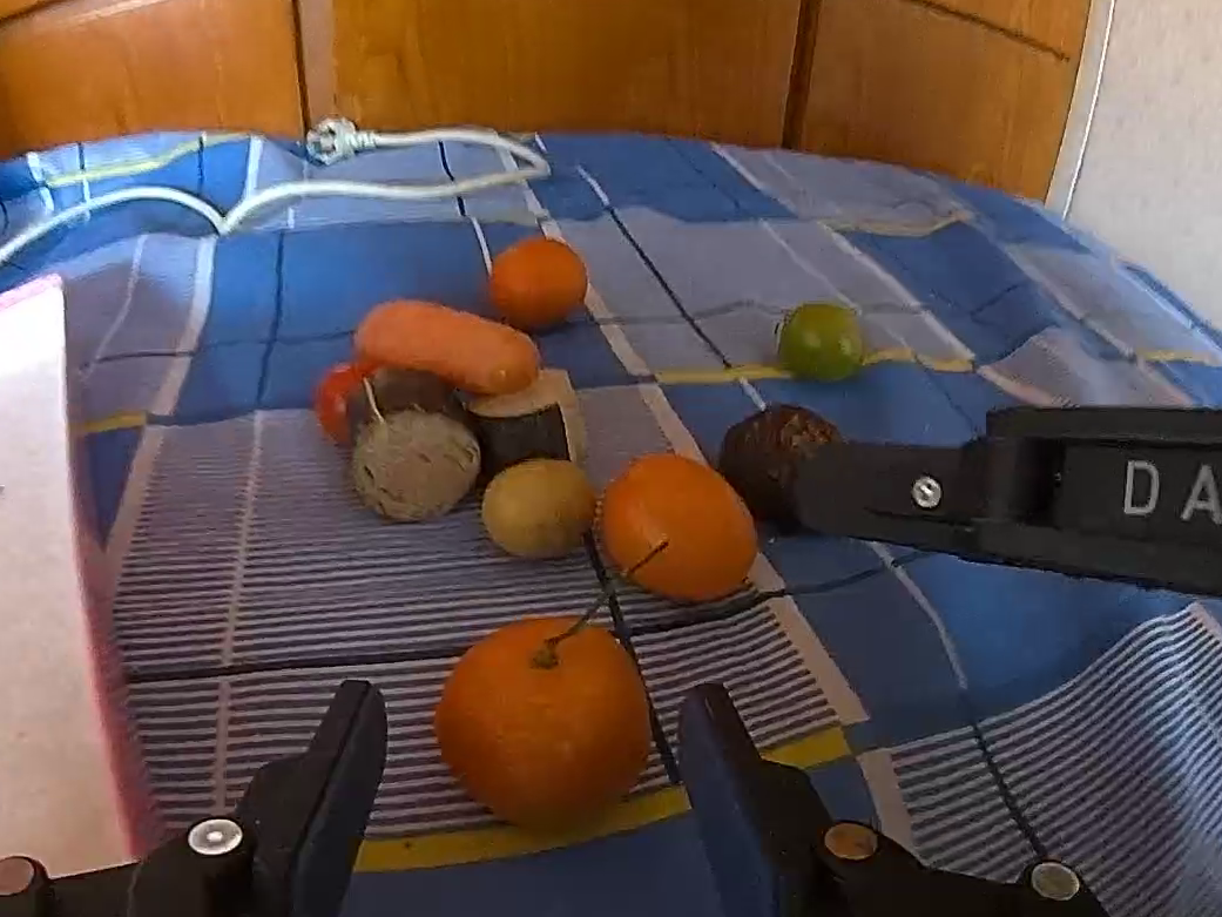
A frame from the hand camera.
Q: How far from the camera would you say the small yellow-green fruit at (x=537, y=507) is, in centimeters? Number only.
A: 17.6
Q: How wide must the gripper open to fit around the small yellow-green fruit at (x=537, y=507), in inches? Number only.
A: 1.1
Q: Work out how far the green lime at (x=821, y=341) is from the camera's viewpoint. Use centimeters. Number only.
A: 24.9
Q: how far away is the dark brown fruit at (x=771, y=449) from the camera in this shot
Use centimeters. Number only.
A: 19.5
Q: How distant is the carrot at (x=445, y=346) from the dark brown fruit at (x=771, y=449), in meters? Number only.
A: 0.097
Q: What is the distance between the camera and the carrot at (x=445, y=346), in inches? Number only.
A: 7.9
